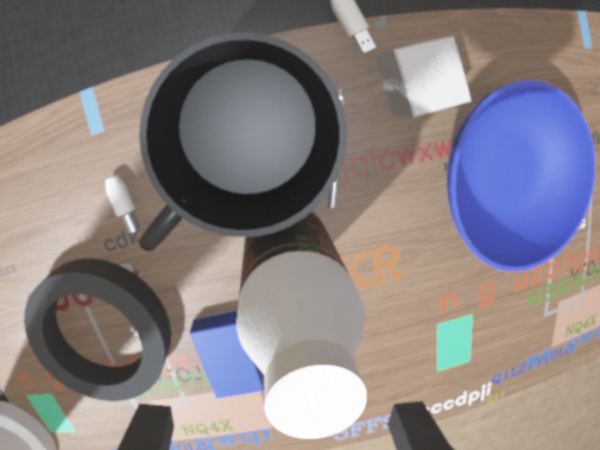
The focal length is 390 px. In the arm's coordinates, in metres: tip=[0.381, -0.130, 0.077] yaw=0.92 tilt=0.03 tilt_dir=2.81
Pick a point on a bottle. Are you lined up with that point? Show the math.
Bottle: at (302, 328)
Going straight down, the gripper lands at: (283, 414)
Error right in the image ≈ 0.006 m
Error up in the image ≈ 0.018 m
Image right, in the arm's axes = (cos(yaw), sin(yaw)) = (cos(0.92), sin(0.92)) = (0.606, 0.796)
Image up, in the arm's axes = (-sin(yaw), cos(yaw)) = (-0.796, 0.606)
Move = error right × image right + error up × image up = 0.006 × (0.606, 0.796) + 0.018 × (-0.796, 0.606) = (-0.011, 0.016) m
New position = tip + move = (0.381, -0.130) + (-0.011, 0.016) = (0.370, -0.114) m
Length of the move = √((-0.011)² + 0.016²) = 0.019 m
Lined up (within 0.02 m)? 0.019 < 0.02, so yes
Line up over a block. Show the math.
Block: at (225, 356)
Going straight down, the gripper lands at: (283, 414)
Error right in the image ≈ -0.028 m
Error up in the image ≈ -0.074 m, ignoring height (the point only appears above the landing spot because of the viewpoint)
Image right, in the arm's axes = (cos(yaw), sin(yaw)) = (cos(0.92), sin(0.92)) = (0.606, 0.796)
Image up, in the arm's axes = (-sin(yaw), cos(yaw)) = (-0.796, 0.606)
Move = error right × image right + error up × image up = -0.028 × (0.606, 0.796) + (-0.074) × (-0.796, 0.606) = (0.042, -0.067) m
New position = tip + move = (0.381, -0.130) + (0.042, -0.067) = (0.423, -0.197) m
Length of the move = √(0.042² + (-0.067)²) = 0.079 m
Lined up to begin with (within 0.02 m)? 0.079 ≥ 0.02, so no
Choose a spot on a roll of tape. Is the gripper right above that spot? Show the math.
Roll of tape: at (121, 296)
Going straight down, the gripper lands at: (283, 414)
Error right in the image ≈ -0.092 m
Error up in the image ≈ -0.027 m, ignoring height (the point only appears above the landing spot because of the viewpoint)
Image right, in the arm's axes = (cos(yaw), sin(yaw)) = (cos(0.92), sin(0.92)) = (0.606, 0.796)
Image up, in the arm's axes = (-sin(yaw), cos(yaw)) = (-0.796, 0.606)
Move = error right × image right + error up × image up = -0.092 × (0.606, 0.796) + (-0.027) × (-0.796, 0.606) = (-0.034, -0.090) m
New position = tip + move = (0.381, -0.130) + (-0.034, -0.090) = (0.347, -0.220) m
Length of the move = √((-0.034)² + (-0.090)²) = 0.096 m
Lined up (within 0.02 m)? 0.096 ≥ 0.02, so no
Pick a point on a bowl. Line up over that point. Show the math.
Bowl: at (520, 175)
Going straight down, the gripper lands at: (283, 414)
Error right in the image ≈ 0.173 m
Error up in the image ≈ 0.055 m
Image right, in the arm's axes = (cos(yaw), sin(yaw)) = (cos(0.92), sin(0.92)) = (0.606, 0.796)
Image up, in the arm's axes = (-sin(yaw), cos(yaw)) = (-0.796, 0.606)
Move = error right × image right + error up × image up = 0.173 × (0.606, 0.796) + 0.055 × (-0.796, 0.606) = (0.061, 0.171) m
New position = tip + move = (0.381, -0.130) + (0.061, 0.171) = (0.442, 0.041) m
Length of the move = √(0.061² + 0.171²) = 0.182 m
Lined up to begin with (within 0.02 m)? 0.182 ≥ 0.02, so no
